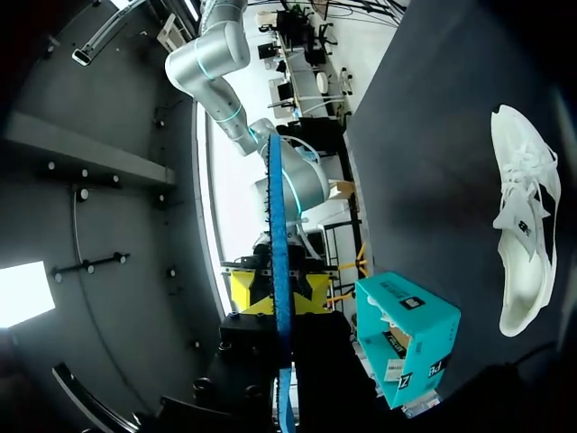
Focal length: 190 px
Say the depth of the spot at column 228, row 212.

334.1 cm

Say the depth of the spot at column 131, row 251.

198.7 cm

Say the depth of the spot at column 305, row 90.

316.8 cm

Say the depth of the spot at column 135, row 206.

218.4 cm

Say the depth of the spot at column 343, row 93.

237.8 cm

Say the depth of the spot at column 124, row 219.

192.9 cm

